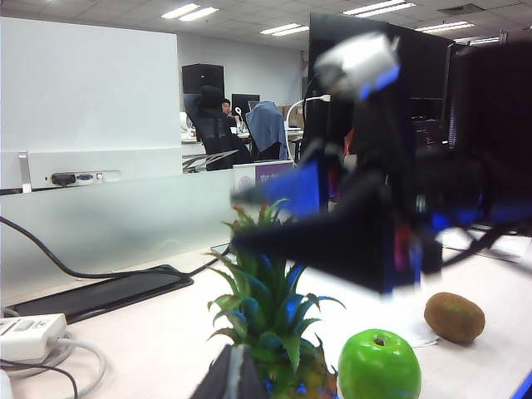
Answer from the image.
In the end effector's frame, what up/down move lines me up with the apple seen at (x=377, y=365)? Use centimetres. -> 21.6 cm down
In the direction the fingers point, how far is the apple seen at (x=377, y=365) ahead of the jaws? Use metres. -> 0.163 m
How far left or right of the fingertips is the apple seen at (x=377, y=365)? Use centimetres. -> 10.2 cm right
